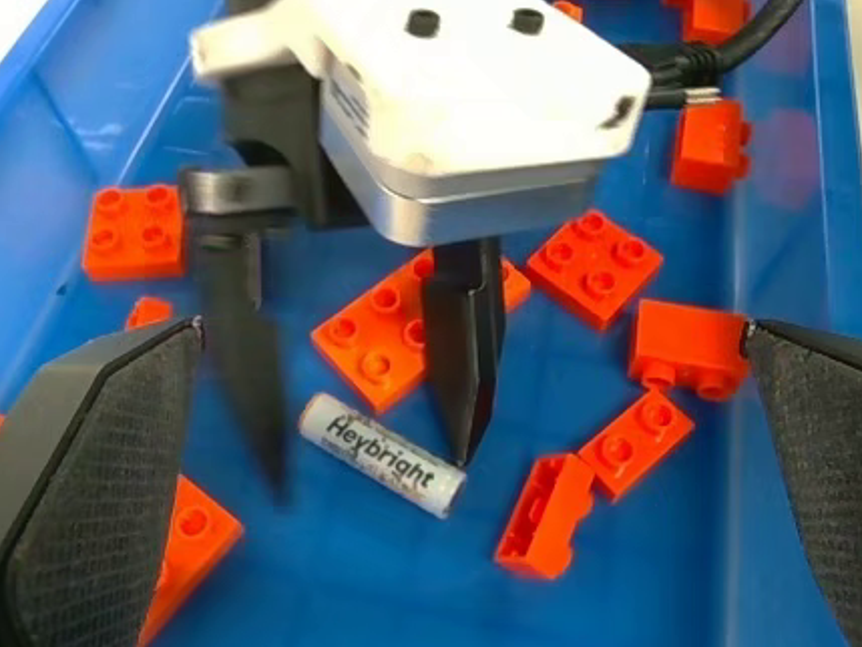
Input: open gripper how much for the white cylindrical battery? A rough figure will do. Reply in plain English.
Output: Just about 13 mm.
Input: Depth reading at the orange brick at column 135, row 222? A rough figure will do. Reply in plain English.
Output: Close to 250 mm.
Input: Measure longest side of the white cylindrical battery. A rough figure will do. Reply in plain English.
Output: I'd say 46 mm.
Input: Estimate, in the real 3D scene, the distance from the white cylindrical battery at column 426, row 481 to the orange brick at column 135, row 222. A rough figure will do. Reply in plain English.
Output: It comes to 124 mm.
